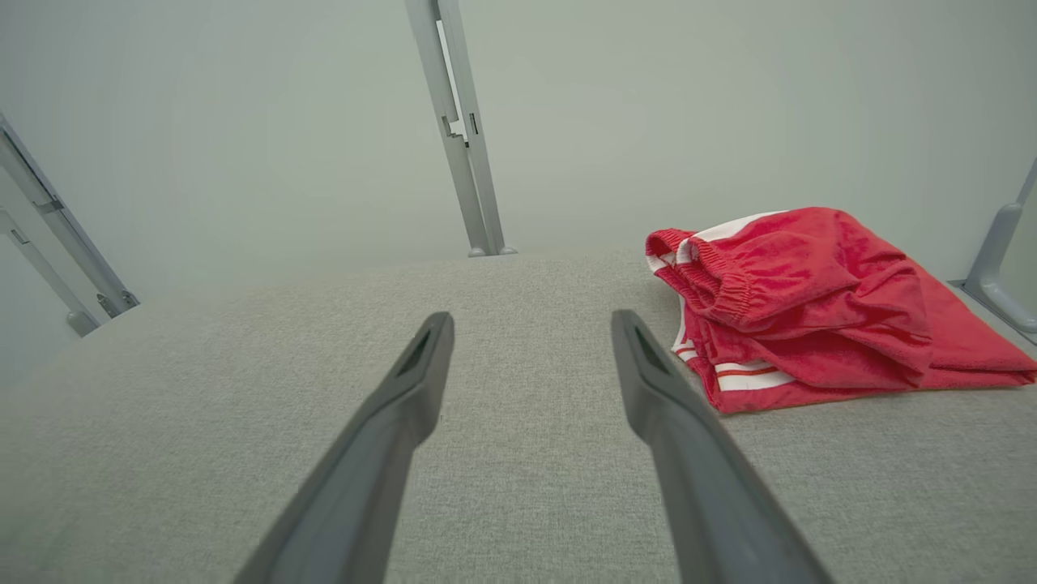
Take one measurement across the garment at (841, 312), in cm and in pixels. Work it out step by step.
Actual span ≈ 13.2 cm
Endpoints: (832, 209), (850, 398)
Span in the image = sqrt((850 - 832)^2 + (398 - 209)^2) = 190 px
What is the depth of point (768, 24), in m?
0.571
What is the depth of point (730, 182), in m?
0.700
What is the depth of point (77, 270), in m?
0.973
